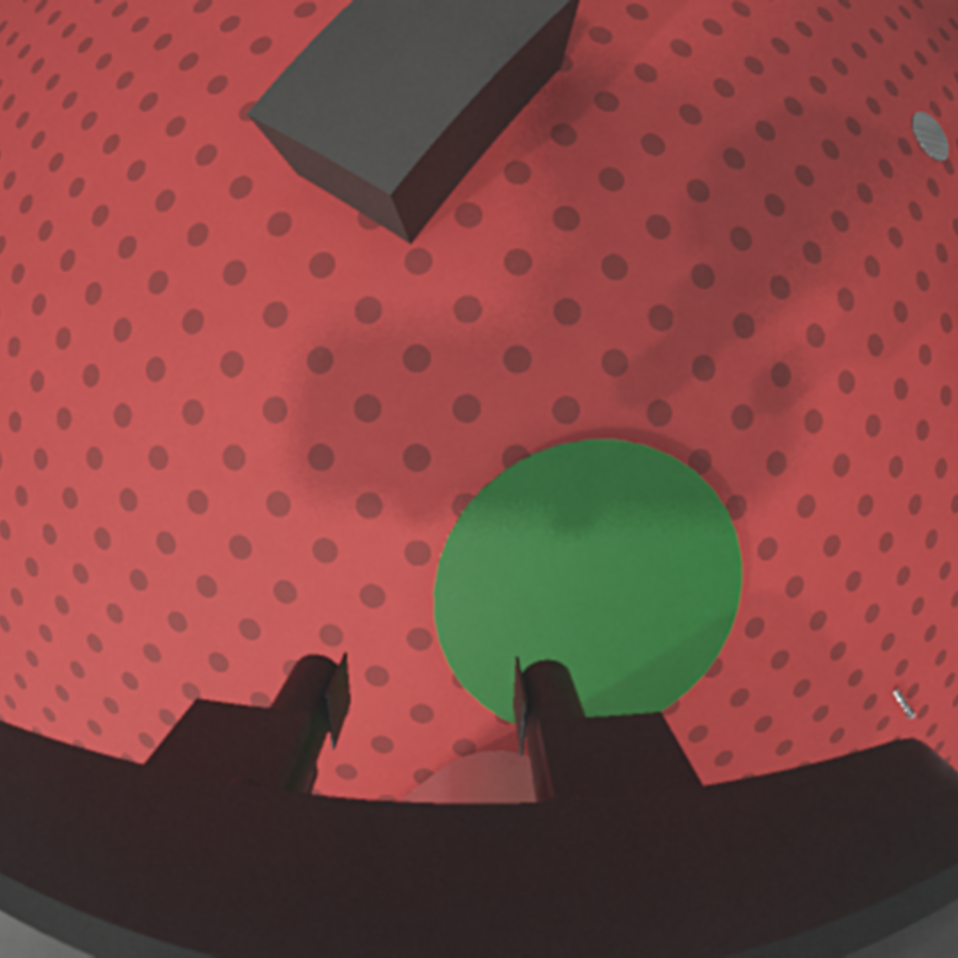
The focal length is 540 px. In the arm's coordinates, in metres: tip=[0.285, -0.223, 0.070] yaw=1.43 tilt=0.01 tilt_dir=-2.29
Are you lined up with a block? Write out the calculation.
Block: at (410, 98)
Where the gripper would land: (444, 583)
Error right in the picture: about -0.007 m
Error up in the picture: about 0.127 m
Picture right, in the arm's axes = (cos(yaw), sin(yaw)) = (cos(1.43), sin(1.43)) = (0.140, 0.990)
Picture up, in the arm's axes = (-sin(yaw), cos(yaw)) = (-0.990, 0.140)
Move = error right * picture right + error up * picture up = -0.007 * (0.140, 0.990) + 0.127 * (-0.990, 0.140) = (-0.127, 0.011) m
Target = tip + move = (0.285, -0.223) + (-0.127, 0.011) = (0.158, -0.212) m
Length of the move = sqrt((-0.127)^2 + 0.011^2) = 0.127 m
Lined up (within 0.02 m)? 0.127 >= 0.02, so no
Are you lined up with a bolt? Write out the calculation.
Bolt: at (905, 705)
Where the gripper would land: (444, 583)
Error right in the picture: about 0.207 m
Error up in the picture: about -0.069 m
Picture right, in the arm's axes = (cos(yaw), sin(yaw)) = (cos(1.43), sin(1.43)) = (0.140, 0.990)
Picture up, in the arm's axes = (-sin(yaw), cos(yaw)) = (-0.990, 0.140)
Move = error right * picture right + error up * picture up = 0.207 * (0.140, 0.990) + (-0.069) * (-0.990, 0.140) = (0.097, 0.195) m
Target = tip + move = (0.285, -0.223) + (0.097, 0.195) = (0.382, -0.028) m
Length of the move = sqrt(0.097^2 + 0.195^2) = 0.218 m
Lined up (within 0.02 m)? 0.218 >= 0.02, so no
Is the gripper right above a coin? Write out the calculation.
Coin: at (930, 137)
Where the gripper would land: (444, 583)
Error right in the picture: about 0.200 m
Error up in the picture: about 0.182 m
Picture right, in the arm's axes = (cos(yaw), sin(yaw)) = (cos(1.43), sin(1.43)) = (0.140, 0.990)
Picture up, in the arm's axes = (-sin(yaw), cos(yaw)) = (-0.990, 0.140)
Move = error right * picture right + error up * picture up = 0.200 * (0.140, 0.990) + 0.182 * (-0.990, 0.140) = (-0.152, 0.223) m
Target = tip + move = (0.285, -0.223) + (-0.152, 0.223) = (0.133, 0.000) m
Length of the move = sqrt((-0.152)^2 + 0.223^2) = 0.270 m
Lined up (within 0.02 m)? 0.270 >= 0.02, so no
